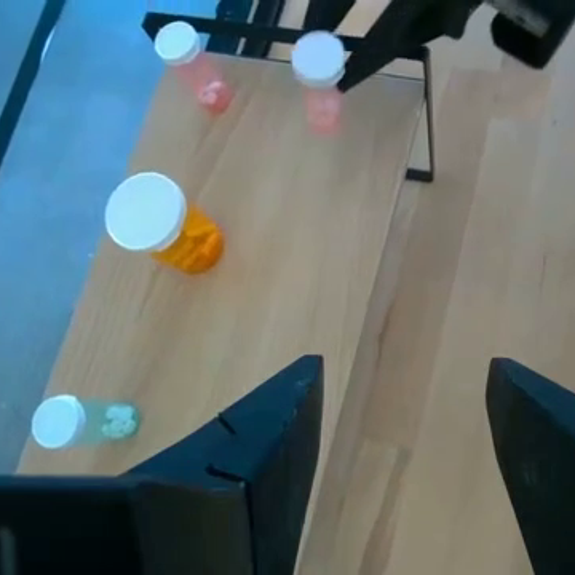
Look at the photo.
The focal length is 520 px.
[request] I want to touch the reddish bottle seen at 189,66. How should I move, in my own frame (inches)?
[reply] 4.7 inches to the left / 3.1 inches up / 10.3 inches forward.
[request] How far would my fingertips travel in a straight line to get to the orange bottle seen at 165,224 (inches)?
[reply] 8.6 inches.
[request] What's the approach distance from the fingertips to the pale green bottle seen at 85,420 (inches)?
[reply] 5.5 inches.
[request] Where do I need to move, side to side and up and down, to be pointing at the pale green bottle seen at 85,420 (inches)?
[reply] 6.3 inches to the left / 4.1 inches down.
